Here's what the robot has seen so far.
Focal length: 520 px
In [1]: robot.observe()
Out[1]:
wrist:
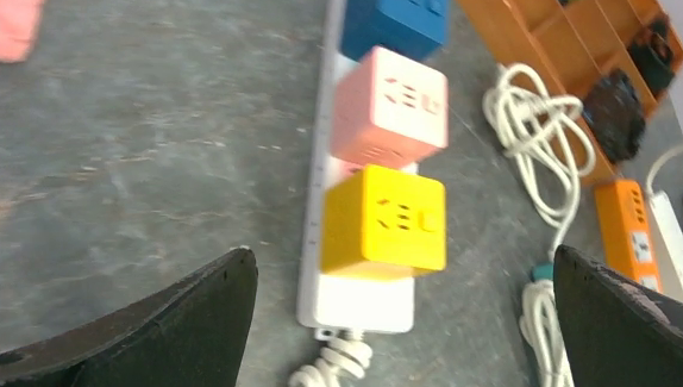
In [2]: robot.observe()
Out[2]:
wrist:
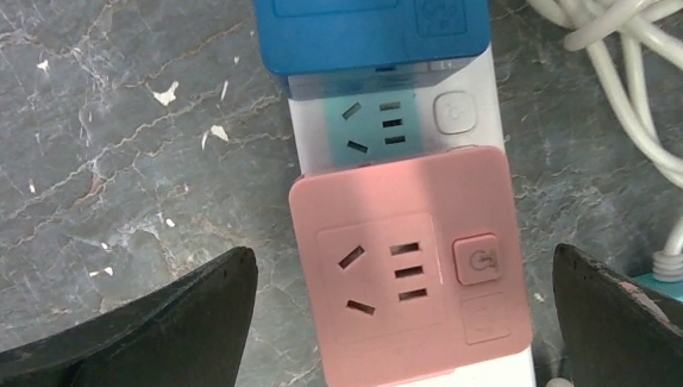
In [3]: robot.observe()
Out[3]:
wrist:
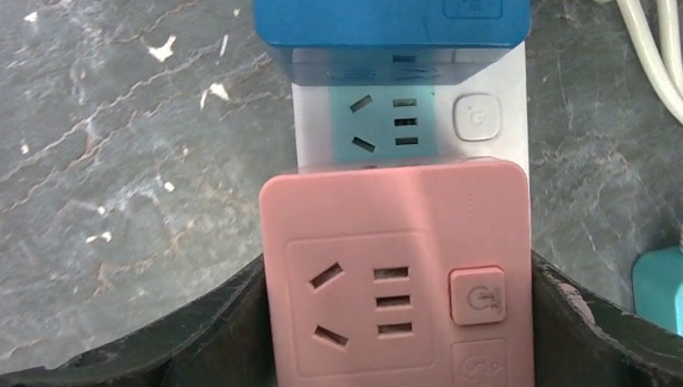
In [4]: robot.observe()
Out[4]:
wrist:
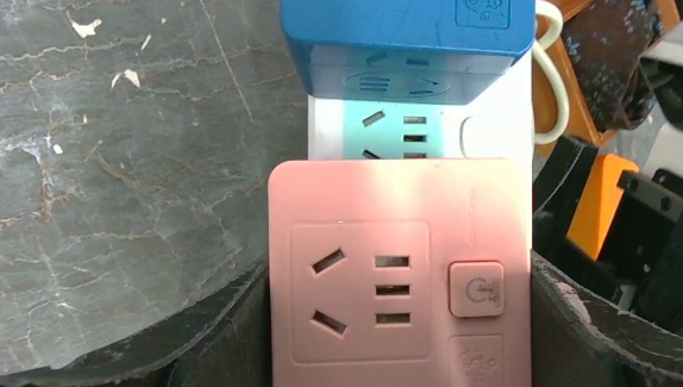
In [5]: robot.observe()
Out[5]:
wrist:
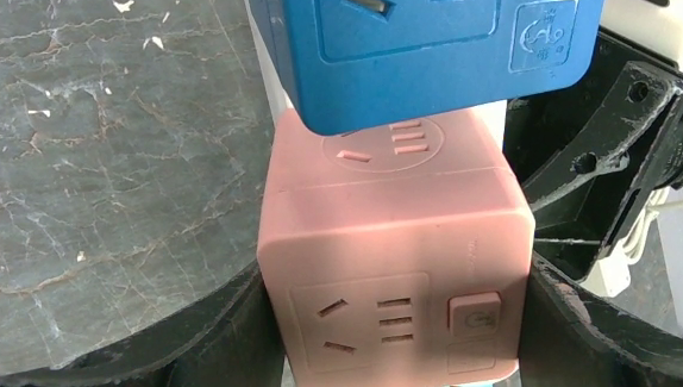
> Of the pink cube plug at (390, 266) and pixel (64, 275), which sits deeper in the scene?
Pixel (64, 275).
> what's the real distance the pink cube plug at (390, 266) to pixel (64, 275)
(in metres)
0.215 metres.
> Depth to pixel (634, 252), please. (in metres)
0.528 metres.
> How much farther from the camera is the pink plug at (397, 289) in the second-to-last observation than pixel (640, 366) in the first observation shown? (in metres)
0.027 metres.
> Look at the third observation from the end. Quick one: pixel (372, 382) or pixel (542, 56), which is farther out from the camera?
Pixel (542, 56).
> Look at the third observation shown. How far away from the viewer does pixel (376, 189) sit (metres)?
0.110 metres.
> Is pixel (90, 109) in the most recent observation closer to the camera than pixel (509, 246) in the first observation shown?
Yes.
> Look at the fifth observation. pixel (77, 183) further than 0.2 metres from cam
Yes.
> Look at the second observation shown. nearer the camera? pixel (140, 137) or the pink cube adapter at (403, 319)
The pink cube adapter at (403, 319).
